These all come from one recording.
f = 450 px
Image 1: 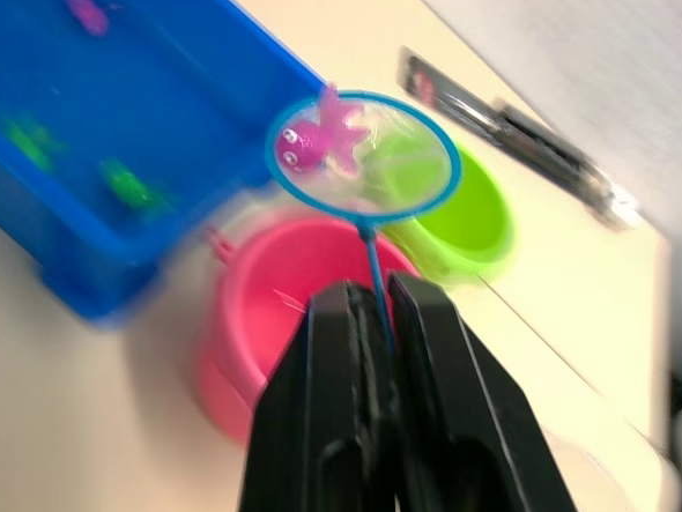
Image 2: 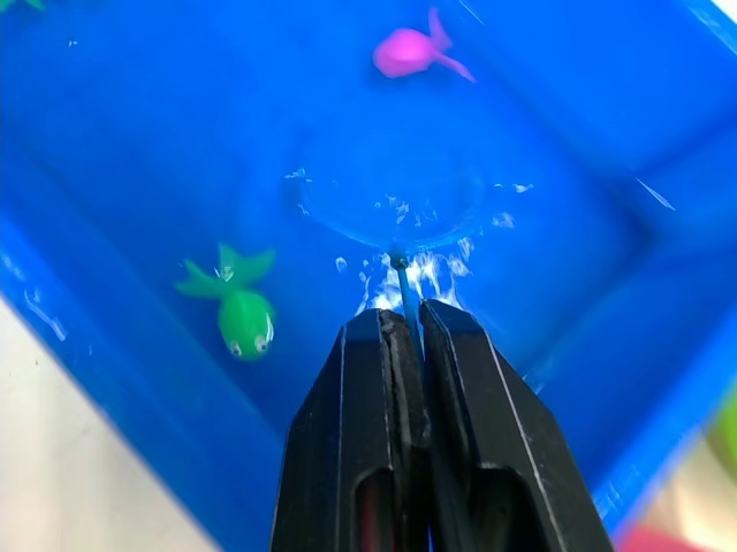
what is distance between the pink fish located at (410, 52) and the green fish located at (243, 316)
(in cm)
12.3 cm
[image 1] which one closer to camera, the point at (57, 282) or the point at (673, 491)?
the point at (57, 282)
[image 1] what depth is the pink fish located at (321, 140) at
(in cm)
18.4 cm
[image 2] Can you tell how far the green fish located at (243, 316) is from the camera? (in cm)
14.8 cm
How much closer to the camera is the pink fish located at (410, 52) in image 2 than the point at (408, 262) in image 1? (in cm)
6.2 cm
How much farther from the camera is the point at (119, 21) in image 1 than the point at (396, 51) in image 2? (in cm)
15.5 cm
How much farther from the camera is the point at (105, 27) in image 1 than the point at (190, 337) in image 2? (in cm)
17.4 cm
